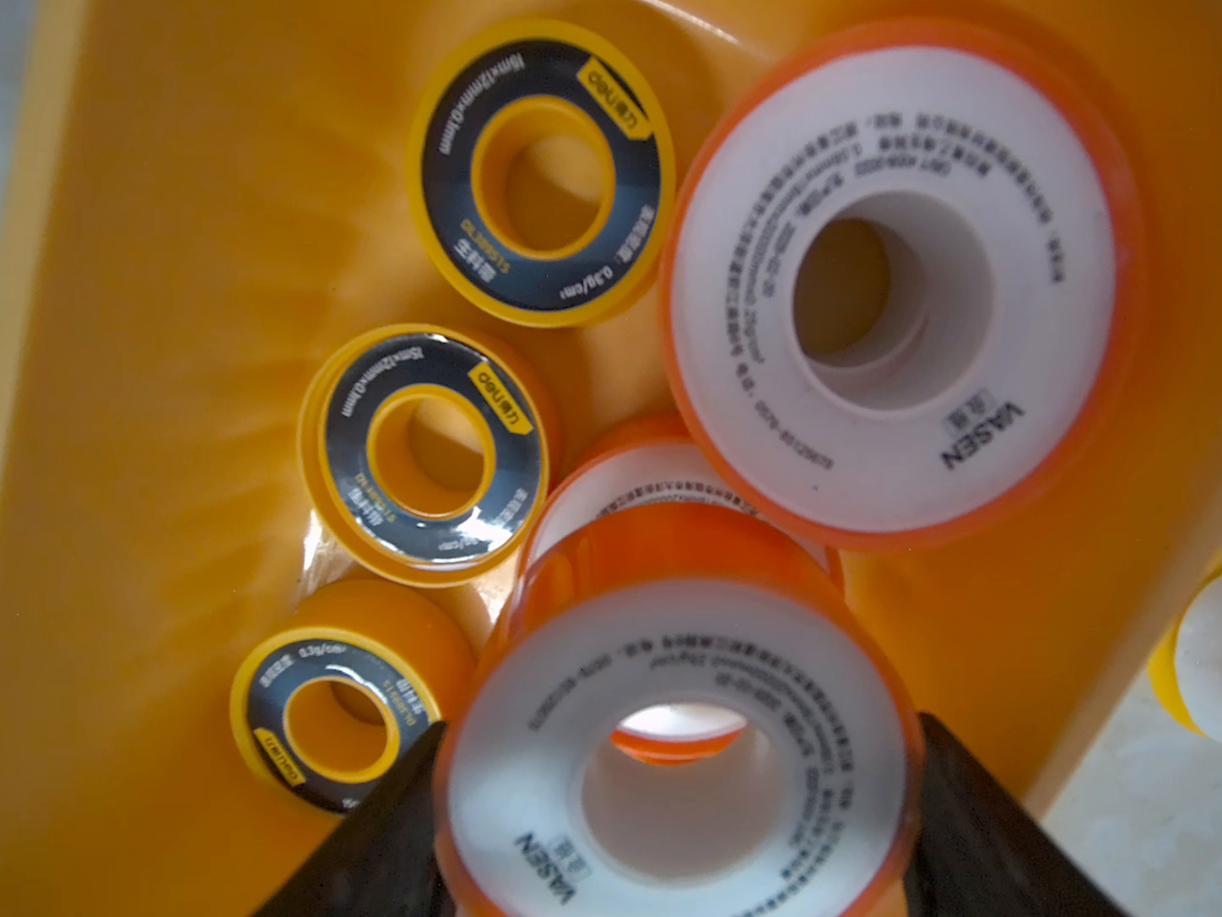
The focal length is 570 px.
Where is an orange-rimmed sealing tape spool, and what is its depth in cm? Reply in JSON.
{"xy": [749, 848], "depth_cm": 9.1}
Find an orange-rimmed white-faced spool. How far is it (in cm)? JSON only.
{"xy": [924, 130], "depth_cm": 8.6}
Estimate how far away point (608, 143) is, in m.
0.117
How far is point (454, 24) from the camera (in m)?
0.121
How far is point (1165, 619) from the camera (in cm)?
8.2
